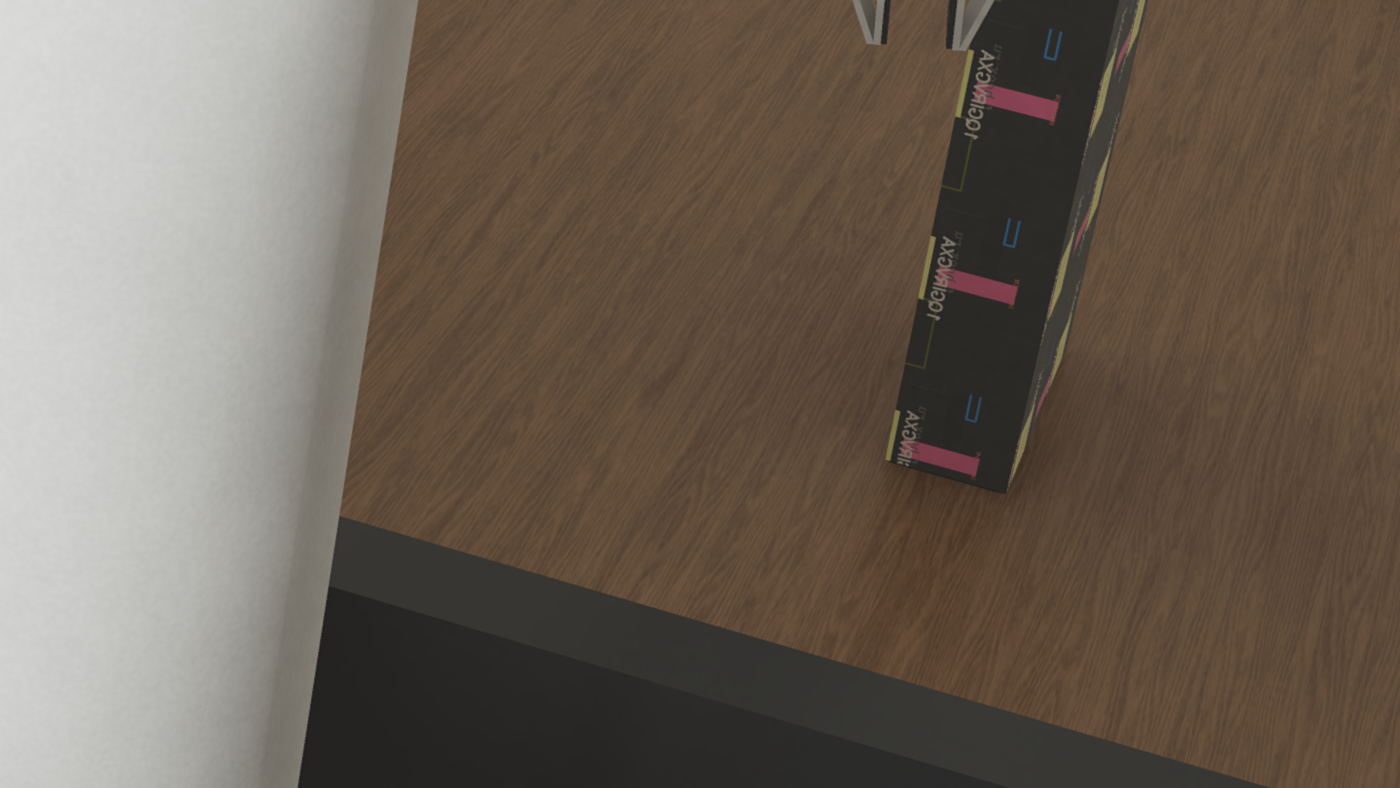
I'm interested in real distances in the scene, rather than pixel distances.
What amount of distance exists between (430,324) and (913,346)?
41.7cm

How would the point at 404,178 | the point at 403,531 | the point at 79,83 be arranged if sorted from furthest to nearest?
the point at 404,178 > the point at 403,531 > the point at 79,83

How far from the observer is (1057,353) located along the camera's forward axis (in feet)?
8.716

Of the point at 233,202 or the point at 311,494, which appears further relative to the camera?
the point at 311,494

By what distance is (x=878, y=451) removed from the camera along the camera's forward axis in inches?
100.78

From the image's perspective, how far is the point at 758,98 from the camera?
307.0 cm

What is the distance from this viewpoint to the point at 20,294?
13.11 inches

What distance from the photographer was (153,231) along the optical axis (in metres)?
0.332

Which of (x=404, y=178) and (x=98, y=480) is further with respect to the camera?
(x=404, y=178)

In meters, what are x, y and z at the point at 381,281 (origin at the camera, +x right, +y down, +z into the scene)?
(-0.269, -0.095, 2.678)

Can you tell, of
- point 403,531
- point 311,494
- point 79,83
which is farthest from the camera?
point 403,531

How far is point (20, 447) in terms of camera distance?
0.341 metres

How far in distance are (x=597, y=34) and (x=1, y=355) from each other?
2.826m

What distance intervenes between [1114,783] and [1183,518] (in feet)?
6.711

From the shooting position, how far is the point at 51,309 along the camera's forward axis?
0.334m

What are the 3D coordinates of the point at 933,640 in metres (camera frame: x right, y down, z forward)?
(0.173, 0.183, 2.349)

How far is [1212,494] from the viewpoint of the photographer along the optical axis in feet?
8.449

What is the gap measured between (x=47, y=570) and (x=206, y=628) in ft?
0.068

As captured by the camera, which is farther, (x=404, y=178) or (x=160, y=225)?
(x=404, y=178)

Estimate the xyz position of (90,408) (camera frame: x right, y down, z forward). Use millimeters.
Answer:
(-65, 2, 339)

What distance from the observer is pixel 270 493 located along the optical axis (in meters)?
0.357

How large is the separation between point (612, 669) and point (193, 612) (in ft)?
0.578
